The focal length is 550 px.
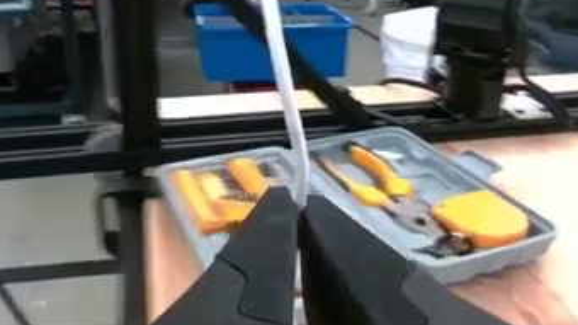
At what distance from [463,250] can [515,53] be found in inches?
10.73

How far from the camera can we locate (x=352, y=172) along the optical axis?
491 mm

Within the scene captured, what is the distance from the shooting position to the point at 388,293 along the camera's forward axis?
69mm

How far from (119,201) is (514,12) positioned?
1.362 ft

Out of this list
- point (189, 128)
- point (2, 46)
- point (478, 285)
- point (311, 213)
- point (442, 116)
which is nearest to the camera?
point (311, 213)

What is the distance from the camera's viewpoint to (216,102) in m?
0.652

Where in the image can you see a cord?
(289,109)

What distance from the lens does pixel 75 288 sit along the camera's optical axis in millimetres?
1434

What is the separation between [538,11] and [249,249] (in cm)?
243.7

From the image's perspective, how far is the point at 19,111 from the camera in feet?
7.070

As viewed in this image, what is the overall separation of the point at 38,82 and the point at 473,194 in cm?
227.2

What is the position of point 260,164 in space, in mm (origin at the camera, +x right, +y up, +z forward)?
(-26, -1, 491)

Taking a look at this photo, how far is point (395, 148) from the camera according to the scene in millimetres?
543

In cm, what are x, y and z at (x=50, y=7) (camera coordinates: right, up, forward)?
(-98.9, 63.8, 215.7)

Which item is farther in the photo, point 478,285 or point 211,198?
point 211,198

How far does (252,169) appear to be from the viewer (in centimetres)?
47.3

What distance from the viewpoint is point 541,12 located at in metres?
2.214

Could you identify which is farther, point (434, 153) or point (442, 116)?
point (442, 116)
